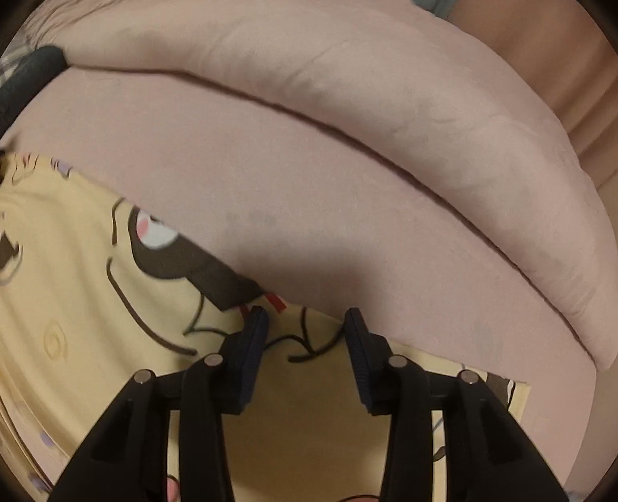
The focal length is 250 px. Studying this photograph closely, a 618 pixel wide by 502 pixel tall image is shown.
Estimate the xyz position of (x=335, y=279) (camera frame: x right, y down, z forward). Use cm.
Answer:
(1.3, 1.4, 11.8)

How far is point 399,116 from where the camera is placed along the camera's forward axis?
99mm

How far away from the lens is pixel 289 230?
0.120m

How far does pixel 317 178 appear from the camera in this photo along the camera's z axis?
5.18 inches

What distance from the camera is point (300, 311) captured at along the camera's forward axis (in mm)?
114

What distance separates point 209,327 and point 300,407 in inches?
2.23

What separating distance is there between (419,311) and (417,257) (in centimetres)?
3.1

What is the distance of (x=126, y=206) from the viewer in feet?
0.353

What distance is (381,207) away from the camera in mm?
132

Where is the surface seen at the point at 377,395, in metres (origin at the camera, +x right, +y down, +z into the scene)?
(0.021, 0.045, 0.065)

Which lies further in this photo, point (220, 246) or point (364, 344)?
point (220, 246)

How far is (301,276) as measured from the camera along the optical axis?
11.6 cm

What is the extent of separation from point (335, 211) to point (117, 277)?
0.120 metres

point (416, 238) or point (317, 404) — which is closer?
point (317, 404)

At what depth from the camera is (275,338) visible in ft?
0.353

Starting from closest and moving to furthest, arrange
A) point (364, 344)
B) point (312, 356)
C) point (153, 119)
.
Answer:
1. point (364, 344)
2. point (312, 356)
3. point (153, 119)

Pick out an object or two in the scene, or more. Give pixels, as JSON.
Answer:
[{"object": "pants", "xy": [88, 271]}]
